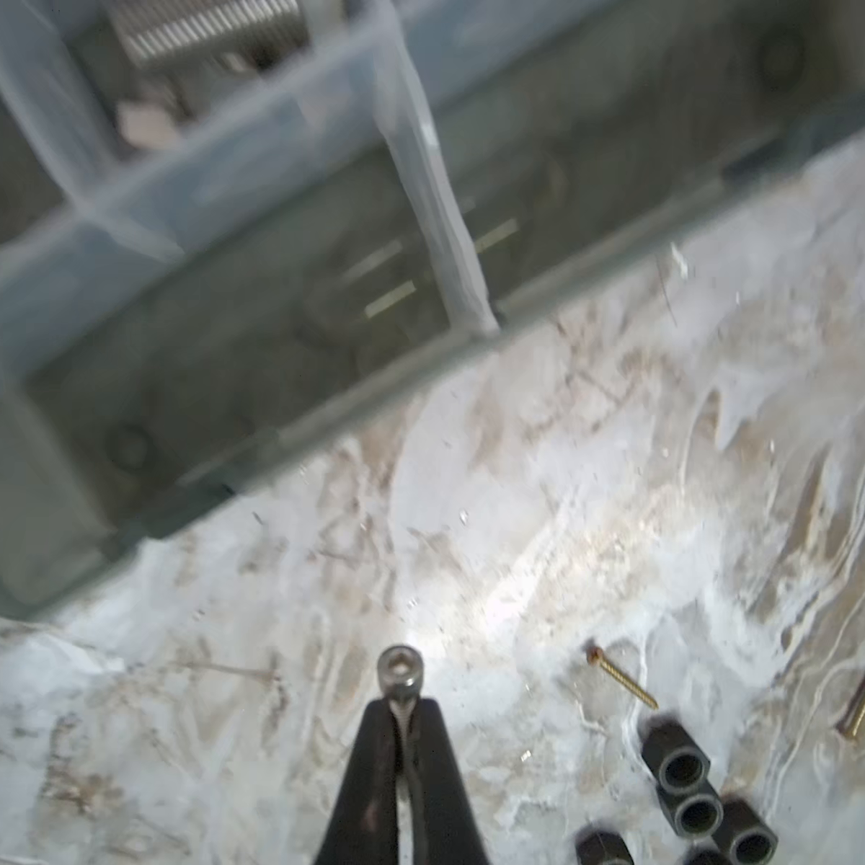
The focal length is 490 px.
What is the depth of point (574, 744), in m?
0.20
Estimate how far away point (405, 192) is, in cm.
15.5
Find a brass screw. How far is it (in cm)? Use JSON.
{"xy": [598, 659], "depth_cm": 18.7}
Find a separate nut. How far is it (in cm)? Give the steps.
Position in the image: (675, 761)
Opposite edges: (651, 773), (696, 743)
Size in the image = √((696 - 651)² + (773 - 743)²) = 54 px
Real size ≈ 2.0 cm
Distance = focal length · real size / size in the image = 490 · 2.0 / 54 = 18.1 cm
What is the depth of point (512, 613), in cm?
18.6
